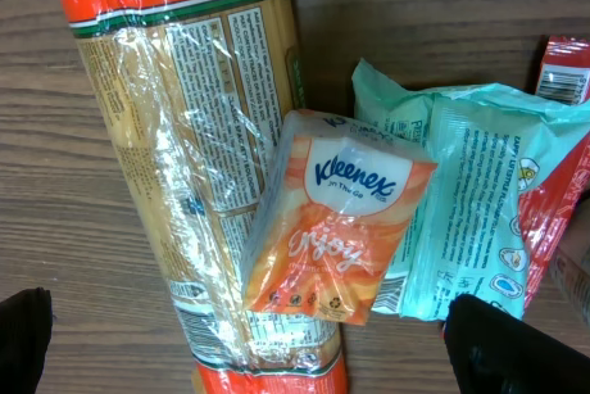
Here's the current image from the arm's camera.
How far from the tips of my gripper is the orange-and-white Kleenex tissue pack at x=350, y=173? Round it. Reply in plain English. The separation between the fingertips and the orange-and-white Kleenex tissue pack at x=350, y=173 measures 6 cm.
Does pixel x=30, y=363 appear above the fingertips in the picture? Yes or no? No.
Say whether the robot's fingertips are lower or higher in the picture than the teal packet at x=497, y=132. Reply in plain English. In the picture, the robot's fingertips appear lower than the teal packet at x=497, y=132.
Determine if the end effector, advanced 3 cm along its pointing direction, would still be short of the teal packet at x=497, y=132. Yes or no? Yes
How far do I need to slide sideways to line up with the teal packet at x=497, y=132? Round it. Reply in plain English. In the left-right direction, the teal packet at x=497, y=132 is displaced from the claw by 8 cm to the right.
